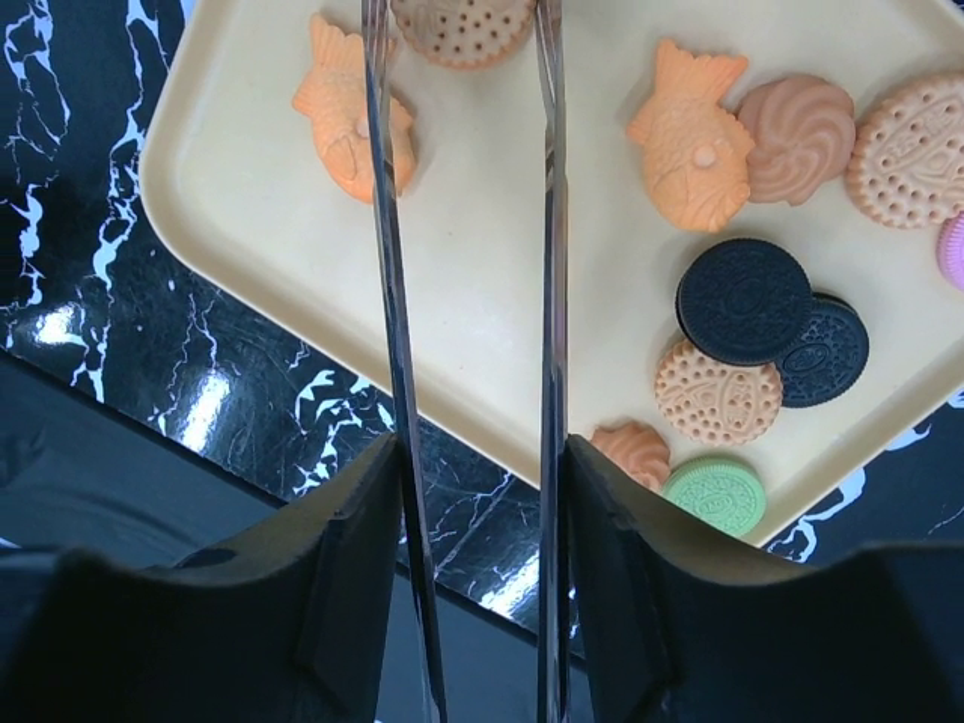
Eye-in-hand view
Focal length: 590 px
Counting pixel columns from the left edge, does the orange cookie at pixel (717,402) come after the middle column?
yes
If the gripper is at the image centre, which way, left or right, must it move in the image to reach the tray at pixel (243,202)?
left
